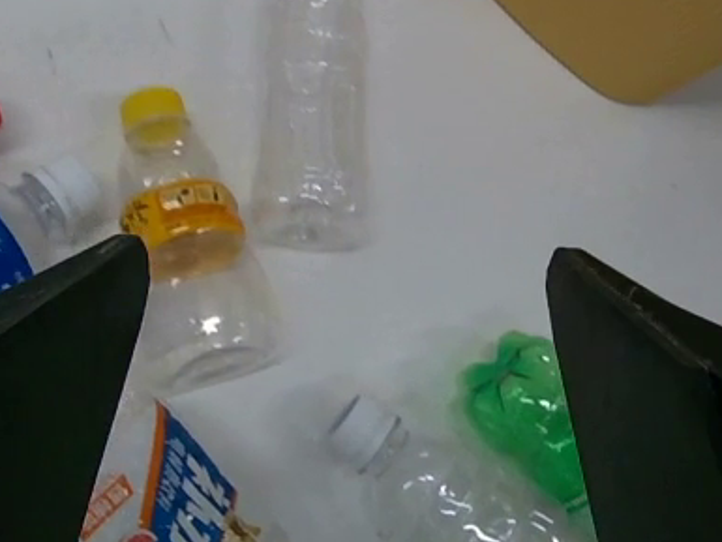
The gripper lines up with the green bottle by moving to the right.
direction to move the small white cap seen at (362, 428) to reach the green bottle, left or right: right
